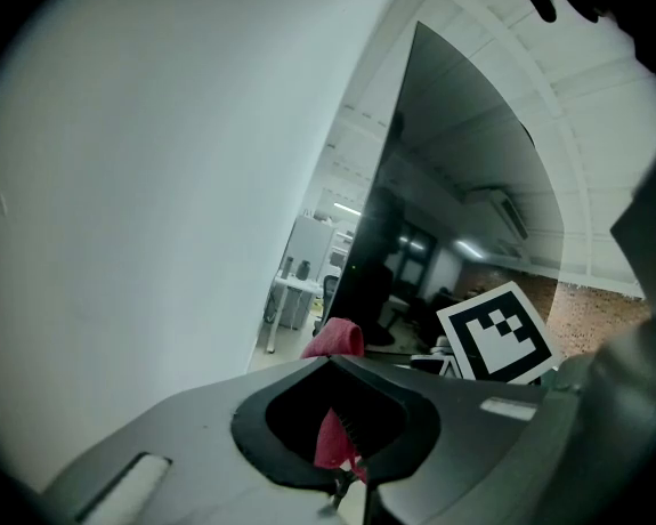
* **farther item, pixel (x=329, y=349) vs pixel (x=367, y=108):** pixel (x=367, y=108)
* **distance from pixel (x=331, y=352) to pixel (x=374, y=108) (cm):** 241.4
* **camera-to-pixel (x=337, y=345) distance (cm):** 14.8
* **pixel (x=374, y=108) depth value (cm):** 157.7
* **camera-to-pixel (x=331, y=352) distance (cm):** 14.9
